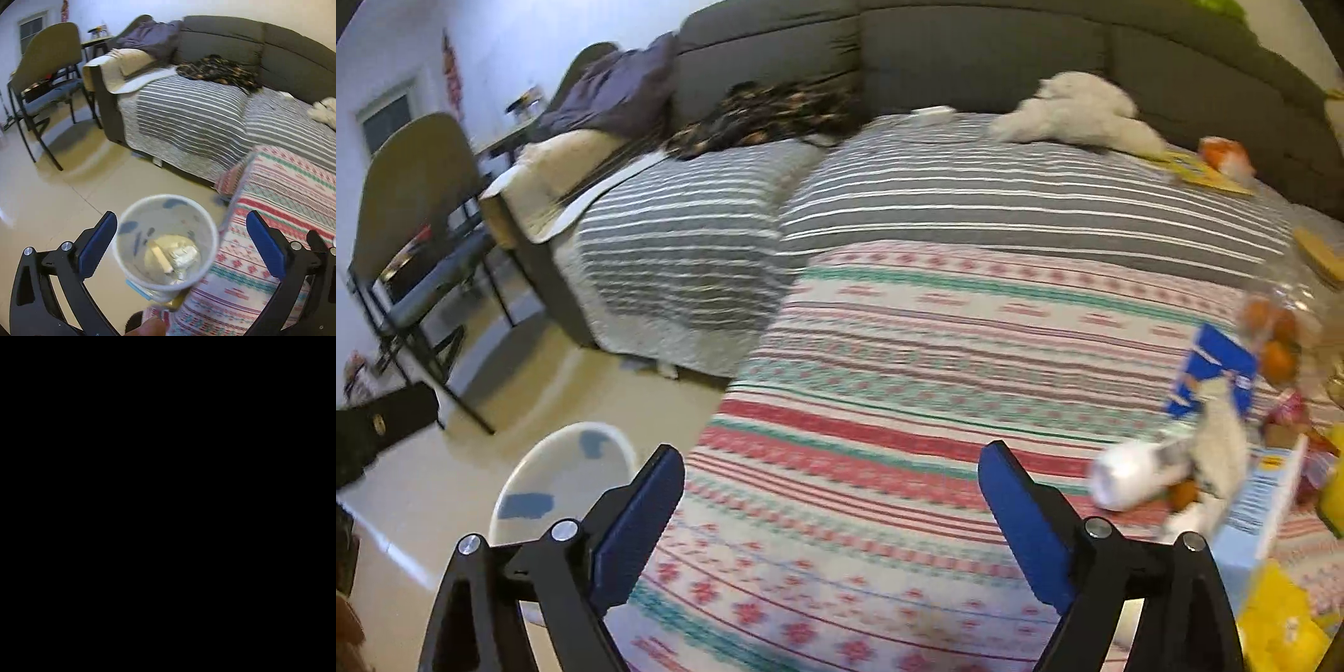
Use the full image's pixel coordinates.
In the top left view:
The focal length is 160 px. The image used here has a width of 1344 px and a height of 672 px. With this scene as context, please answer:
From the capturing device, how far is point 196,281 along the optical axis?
0.642ft

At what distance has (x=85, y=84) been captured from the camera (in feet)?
2.406

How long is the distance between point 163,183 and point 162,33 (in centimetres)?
90.0

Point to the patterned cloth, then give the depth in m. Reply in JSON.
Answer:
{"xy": [273, 207], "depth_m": 0.264}

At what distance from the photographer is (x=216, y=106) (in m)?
0.466

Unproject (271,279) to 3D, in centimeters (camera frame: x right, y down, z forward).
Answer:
(16.2, 18.3, 17.0)

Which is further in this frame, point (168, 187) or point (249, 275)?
point (168, 187)

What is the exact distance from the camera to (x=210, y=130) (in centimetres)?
49.5

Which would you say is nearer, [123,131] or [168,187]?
[168,187]

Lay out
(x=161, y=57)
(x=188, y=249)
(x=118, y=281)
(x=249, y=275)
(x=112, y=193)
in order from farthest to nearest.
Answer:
(x=161, y=57) > (x=112, y=193) > (x=118, y=281) > (x=188, y=249) > (x=249, y=275)

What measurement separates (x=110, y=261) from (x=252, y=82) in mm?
983

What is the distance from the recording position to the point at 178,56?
0.819m

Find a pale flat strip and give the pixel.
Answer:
(160, 259)

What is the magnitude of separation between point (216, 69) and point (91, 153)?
2.780 feet

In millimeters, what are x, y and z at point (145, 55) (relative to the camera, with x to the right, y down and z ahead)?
(-134, -606, 697)

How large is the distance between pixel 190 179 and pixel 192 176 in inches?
0.66

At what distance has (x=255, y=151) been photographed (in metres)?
0.391

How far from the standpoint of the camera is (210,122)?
48.2 cm

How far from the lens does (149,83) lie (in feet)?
1.963

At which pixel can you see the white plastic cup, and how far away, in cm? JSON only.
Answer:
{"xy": [166, 243], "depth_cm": 38.8}
